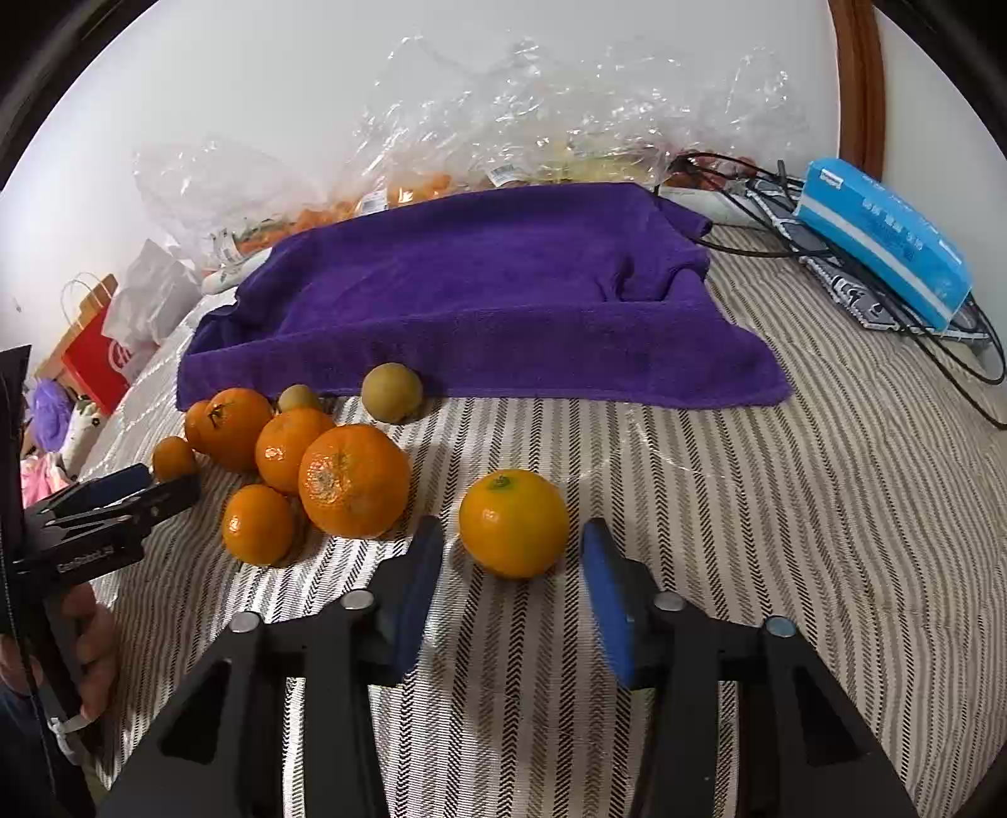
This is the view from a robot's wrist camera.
[request] Does the width of the rounder orange fruit @ (511, 515) exceed 0.6 inches? Reply YES or NO.
[reply] YES
[request] To reach the round orange @ (354, 476), which is stationary, would the purple towel @ (551, 291) move closer to the camera or farther from the camera?
[reply] closer
[request] Keeping the purple towel @ (551, 291) where it is, which way must the round orange @ (354, 476) be moved to reach it, right or left?
[reply] right
[request] The round orange @ (354, 476) is the target. Which way does the rounder orange fruit @ (511, 515) have to move in the image to reach it, right or left?
[reply] left
[request] Starting at the purple towel @ (551, 291) in the picture, would you move down or up to reach the round orange @ (354, 476)?
[reply] down
[request] Tell me whether the purple towel @ (551, 291) needs to go down or up in the image to reach the rounder orange fruit @ (511, 515).
[reply] down
[request] To get to the rounder orange fruit @ (511, 515), which way along the depth axis does the purple towel @ (551, 291) move, closer to the camera or farther from it?
[reply] closer
